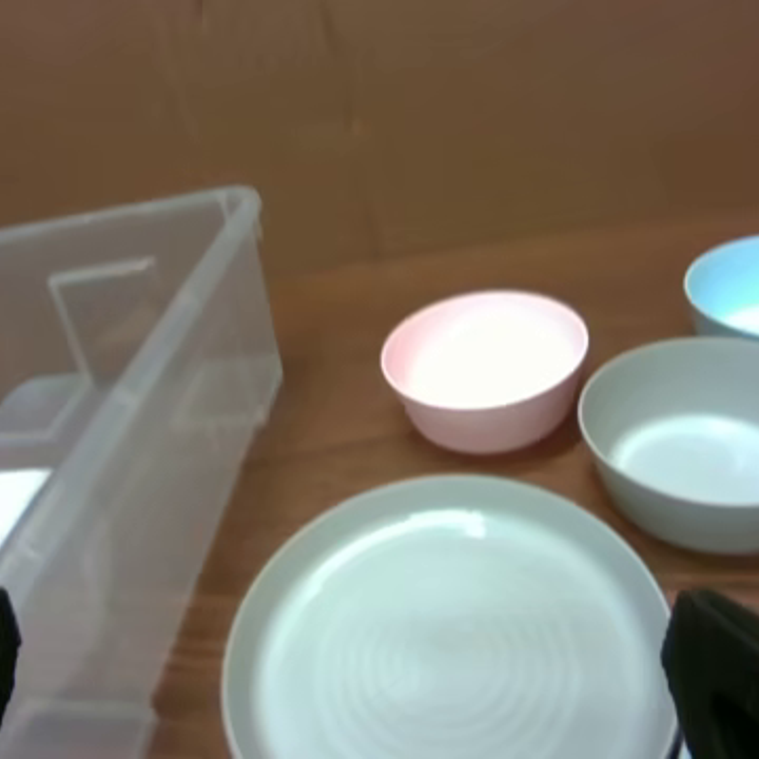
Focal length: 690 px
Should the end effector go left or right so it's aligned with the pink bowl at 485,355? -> right
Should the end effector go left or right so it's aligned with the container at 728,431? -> right
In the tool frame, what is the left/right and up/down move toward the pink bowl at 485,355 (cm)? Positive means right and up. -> (10.0, -10.4)
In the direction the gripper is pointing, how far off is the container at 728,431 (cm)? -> 24.7
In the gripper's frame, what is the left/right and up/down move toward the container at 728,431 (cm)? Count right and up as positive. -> (21.0, -10.5)
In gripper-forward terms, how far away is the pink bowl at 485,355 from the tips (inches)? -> 13.7
